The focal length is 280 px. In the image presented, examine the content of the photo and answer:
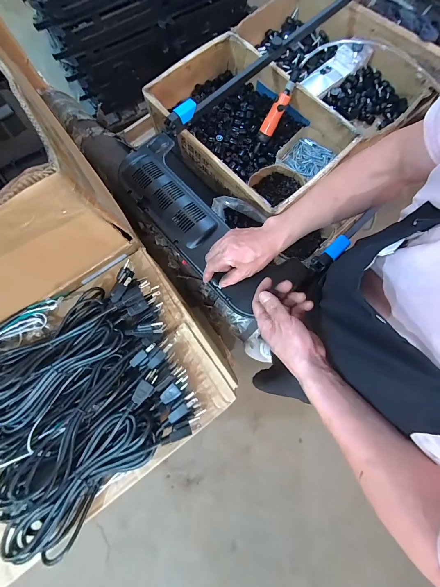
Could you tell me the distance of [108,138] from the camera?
68.1 centimetres

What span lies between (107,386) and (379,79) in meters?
1.137

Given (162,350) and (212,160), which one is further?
(212,160)

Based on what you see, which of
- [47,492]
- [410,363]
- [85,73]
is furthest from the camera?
[85,73]

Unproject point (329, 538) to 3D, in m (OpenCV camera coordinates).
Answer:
(0.469, 1.026, 1.430)

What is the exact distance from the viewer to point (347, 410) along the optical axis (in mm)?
425

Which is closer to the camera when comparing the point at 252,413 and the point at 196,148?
the point at 196,148

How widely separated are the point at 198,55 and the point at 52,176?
0.714 m

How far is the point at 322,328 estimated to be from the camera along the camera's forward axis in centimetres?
48.1

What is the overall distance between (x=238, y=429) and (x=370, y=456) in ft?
3.424

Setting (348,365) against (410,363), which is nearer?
(410,363)

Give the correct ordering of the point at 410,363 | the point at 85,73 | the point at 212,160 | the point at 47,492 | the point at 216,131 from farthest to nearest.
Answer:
the point at 85,73, the point at 216,131, the point at 212,160, the point at 47,492, the point at 410,363

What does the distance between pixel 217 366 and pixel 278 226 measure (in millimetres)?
276

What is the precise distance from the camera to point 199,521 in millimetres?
1389

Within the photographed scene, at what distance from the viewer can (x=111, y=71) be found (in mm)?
1315

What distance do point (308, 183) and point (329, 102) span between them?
0.405 meters

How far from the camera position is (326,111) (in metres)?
0.691

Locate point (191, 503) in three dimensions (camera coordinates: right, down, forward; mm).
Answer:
(-127, 871, 1390)

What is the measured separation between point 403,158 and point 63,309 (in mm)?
638

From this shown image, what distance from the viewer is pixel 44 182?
0.978ft

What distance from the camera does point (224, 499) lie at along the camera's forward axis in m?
1.395

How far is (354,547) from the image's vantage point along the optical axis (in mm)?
1438

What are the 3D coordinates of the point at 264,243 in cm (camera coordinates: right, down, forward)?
(7.6, -9.4, 48.9)
